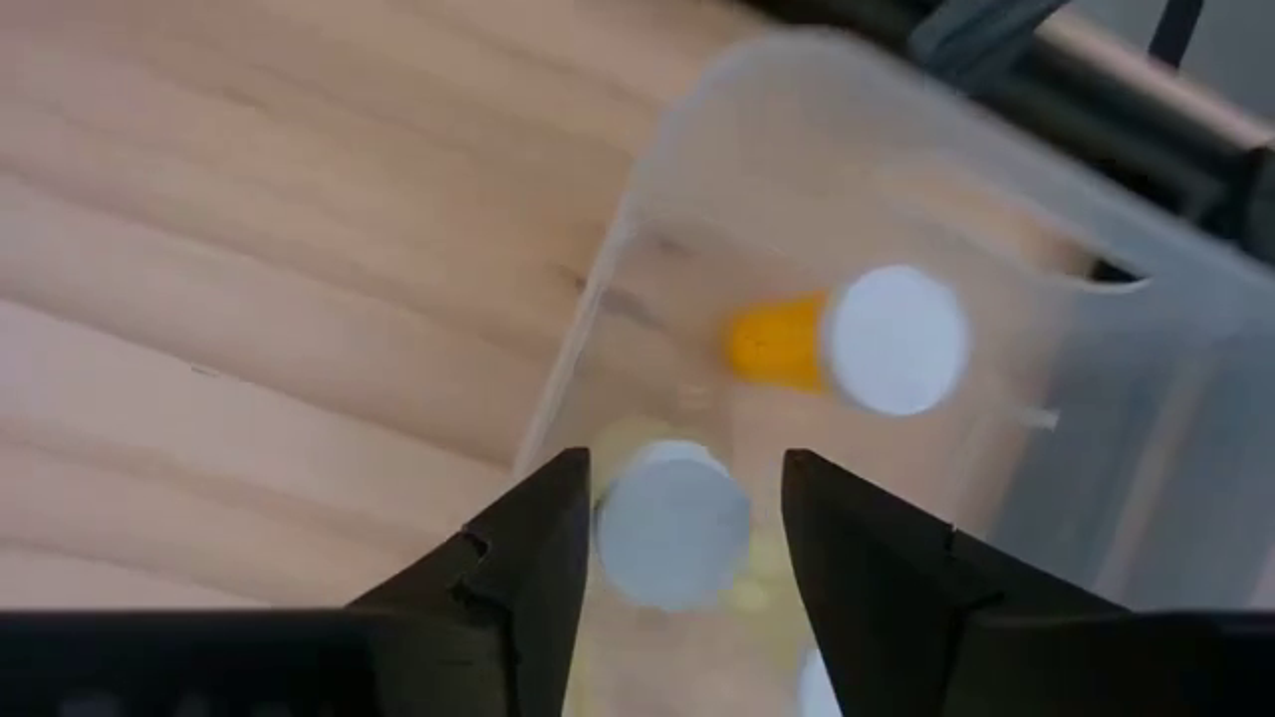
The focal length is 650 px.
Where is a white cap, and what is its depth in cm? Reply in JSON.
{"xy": [670, 518], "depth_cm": 11.0}
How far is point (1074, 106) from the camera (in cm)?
17.0
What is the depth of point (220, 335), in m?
0.153
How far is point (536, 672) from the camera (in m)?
0.070
